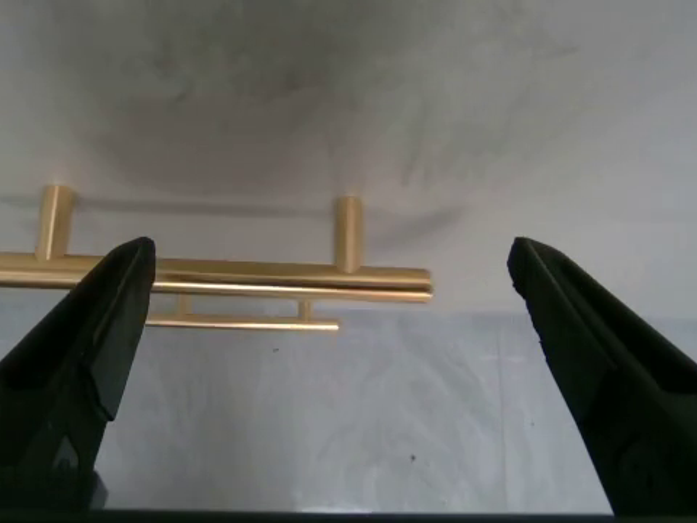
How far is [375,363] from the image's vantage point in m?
0.53

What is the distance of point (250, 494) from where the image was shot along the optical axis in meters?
0.49

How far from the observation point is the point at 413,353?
1.771ft

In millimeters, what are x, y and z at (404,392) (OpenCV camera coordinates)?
(60, 145, 531)

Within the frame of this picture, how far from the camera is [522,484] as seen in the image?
53.1 centimetres

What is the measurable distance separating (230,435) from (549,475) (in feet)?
1.15

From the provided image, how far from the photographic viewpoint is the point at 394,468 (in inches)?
20.36

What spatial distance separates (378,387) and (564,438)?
0.698ft

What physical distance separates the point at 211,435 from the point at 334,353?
0.520 feet

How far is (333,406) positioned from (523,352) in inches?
8.85

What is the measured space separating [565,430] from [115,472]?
490mm

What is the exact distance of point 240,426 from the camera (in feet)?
1.64

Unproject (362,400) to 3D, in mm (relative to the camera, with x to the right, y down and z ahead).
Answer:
(13, 151, 522)

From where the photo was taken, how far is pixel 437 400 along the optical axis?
535 mm

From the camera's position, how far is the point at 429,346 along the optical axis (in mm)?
544

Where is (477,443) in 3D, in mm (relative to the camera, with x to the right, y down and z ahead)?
(138, 199, 533)

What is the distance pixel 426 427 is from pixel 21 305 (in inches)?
18.01

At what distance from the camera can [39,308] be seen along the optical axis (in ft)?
1.56
